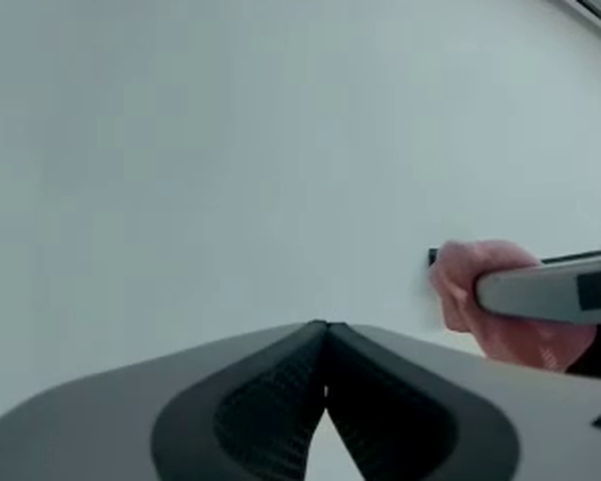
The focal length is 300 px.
- Need depth of pixel 595,93 from the camera. Answer in inches. A rough figure will do. Just the number.
= 45
- Distance of pixel 127,259 from the lens? Answer in inches. A rough figure will do. Just the number.
= 27
- What's the depth to pixel 307,159? Answer in inches. A rough figure will do. Just the number.
= 31
